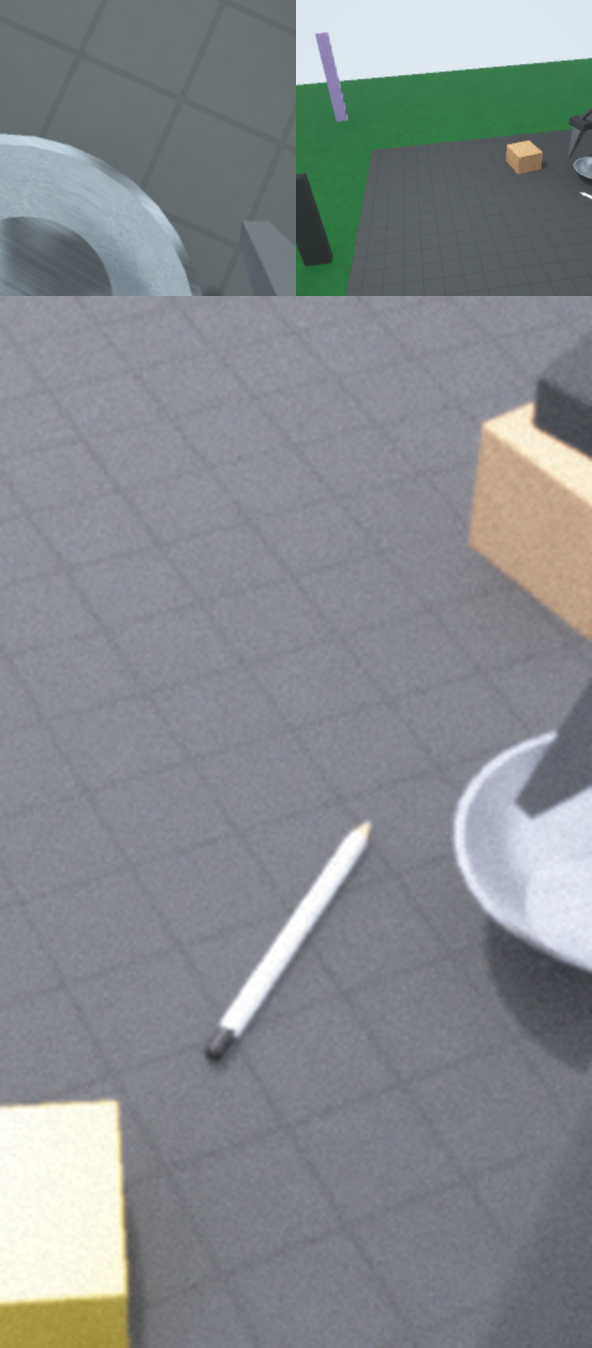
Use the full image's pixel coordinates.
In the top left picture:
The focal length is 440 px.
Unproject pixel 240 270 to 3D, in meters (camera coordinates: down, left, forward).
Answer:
(0.048, -0.037, 0.176)

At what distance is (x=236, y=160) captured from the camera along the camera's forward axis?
17.7 cm

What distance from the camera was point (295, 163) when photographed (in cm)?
17.8

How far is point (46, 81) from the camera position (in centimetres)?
17.3

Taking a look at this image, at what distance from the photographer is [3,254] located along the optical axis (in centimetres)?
16.8

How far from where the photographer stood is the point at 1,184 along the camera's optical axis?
15.8cm

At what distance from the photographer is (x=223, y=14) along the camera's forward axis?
0.177m

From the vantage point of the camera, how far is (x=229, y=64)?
0.580 ft

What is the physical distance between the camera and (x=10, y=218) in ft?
0.551

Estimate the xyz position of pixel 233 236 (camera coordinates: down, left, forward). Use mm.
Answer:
(35, -34, 176)
